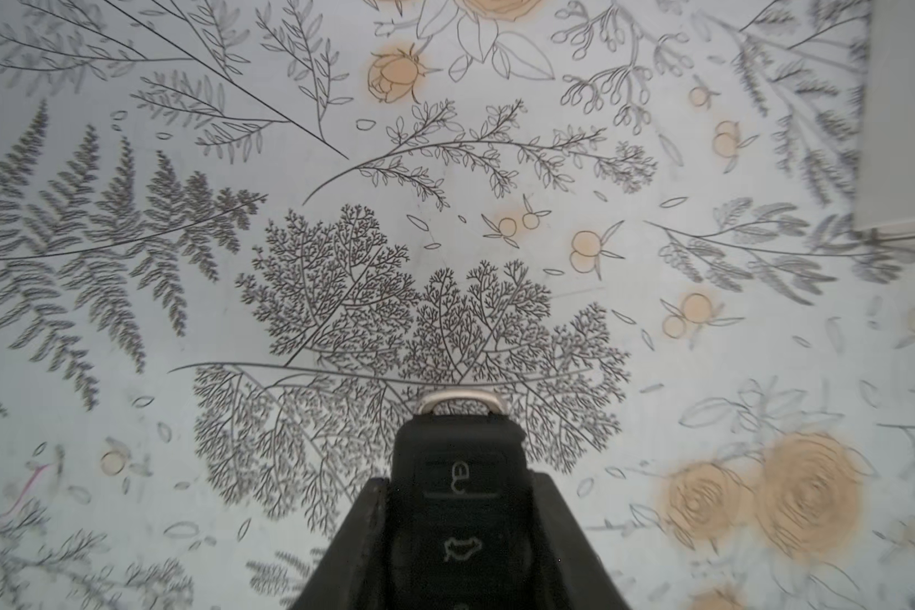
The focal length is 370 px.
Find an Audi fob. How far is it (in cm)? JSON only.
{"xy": [459, 500], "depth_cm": 8.0}
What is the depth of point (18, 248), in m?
0.131
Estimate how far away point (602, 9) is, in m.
0.148
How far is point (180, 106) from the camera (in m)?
0.137
